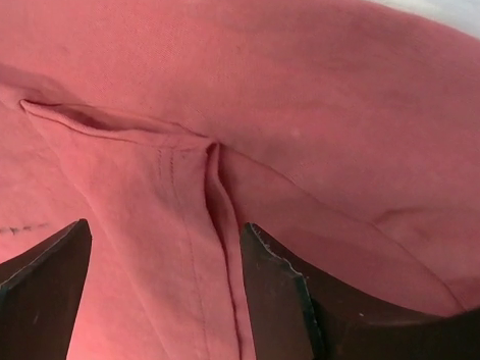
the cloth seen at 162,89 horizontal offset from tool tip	0.002 m left
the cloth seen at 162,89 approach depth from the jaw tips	0.053 m
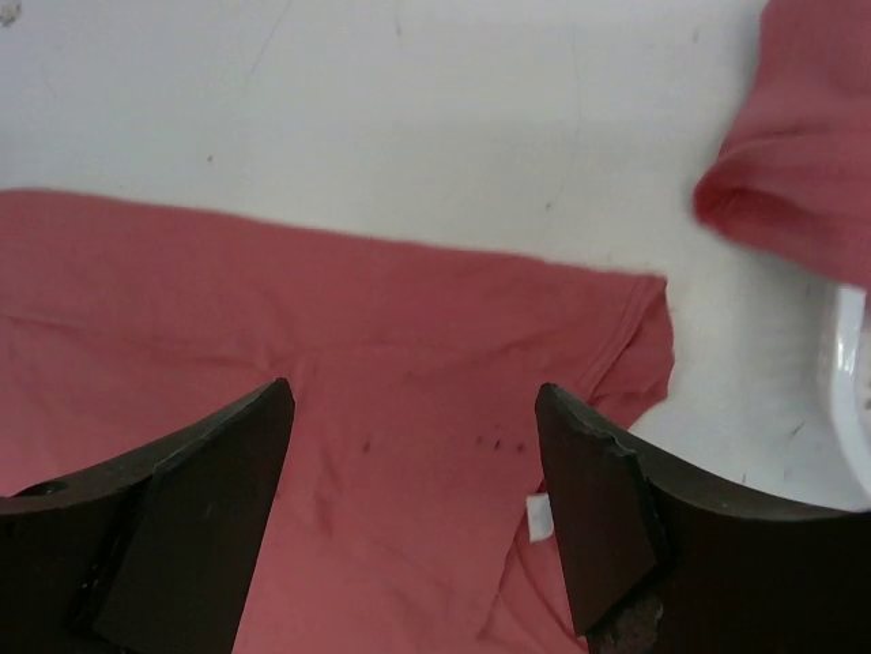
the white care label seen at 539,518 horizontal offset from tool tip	0.071 m right
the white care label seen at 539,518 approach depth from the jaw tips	0.041 m
